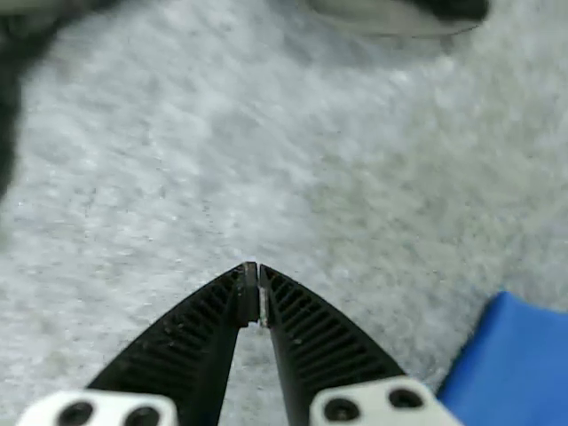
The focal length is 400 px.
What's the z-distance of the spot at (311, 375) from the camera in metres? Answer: approximately 0.082 m
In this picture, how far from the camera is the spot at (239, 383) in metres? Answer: approximately 0.176 m
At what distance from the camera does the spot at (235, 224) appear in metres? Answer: approximately 0.157 m
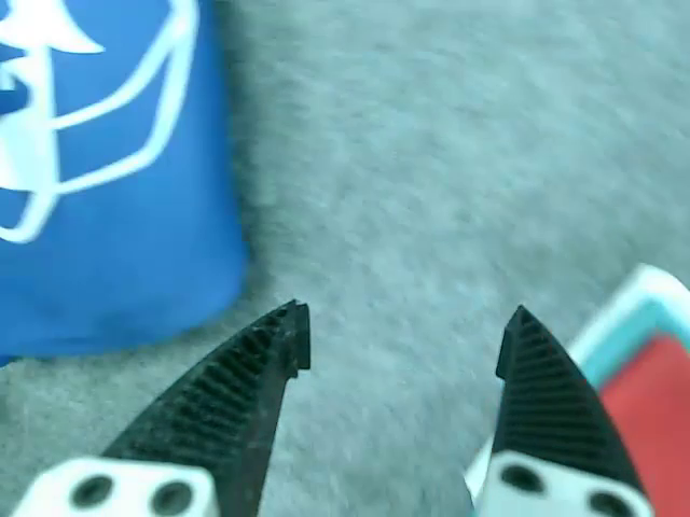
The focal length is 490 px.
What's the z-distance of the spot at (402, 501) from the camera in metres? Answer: approximately 0.257 m
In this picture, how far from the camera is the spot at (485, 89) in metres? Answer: approximately 0.215 m
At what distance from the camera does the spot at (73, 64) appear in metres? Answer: approximately 0.186 m
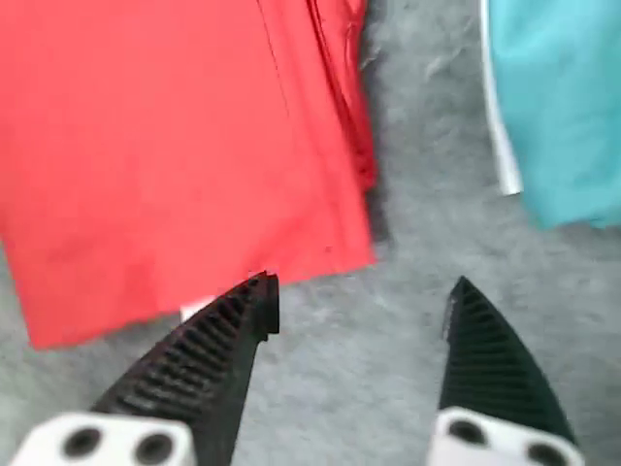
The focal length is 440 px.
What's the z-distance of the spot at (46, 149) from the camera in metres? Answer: approximately 0.204 m
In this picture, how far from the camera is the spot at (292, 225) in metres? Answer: approximately 0.187 m
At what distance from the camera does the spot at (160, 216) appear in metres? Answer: approximately 0.198 m
